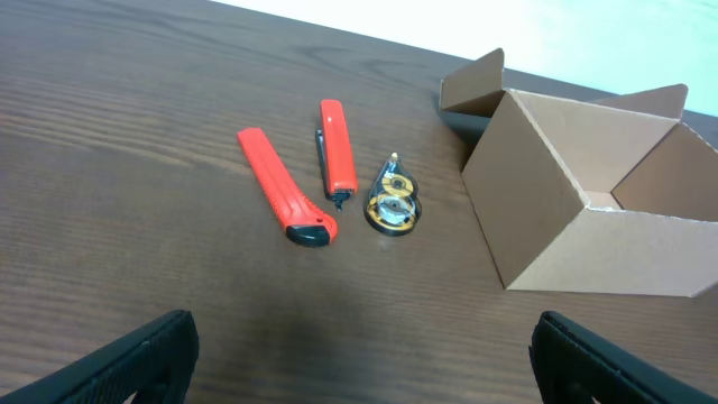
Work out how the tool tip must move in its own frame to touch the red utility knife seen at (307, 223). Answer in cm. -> Left by 3.9 centimetres, then down by 5.9 centimetres, then forward by 16.1 centimetres.
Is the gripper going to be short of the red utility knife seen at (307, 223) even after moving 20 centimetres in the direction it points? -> No.
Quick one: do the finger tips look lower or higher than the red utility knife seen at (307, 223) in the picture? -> Lower.
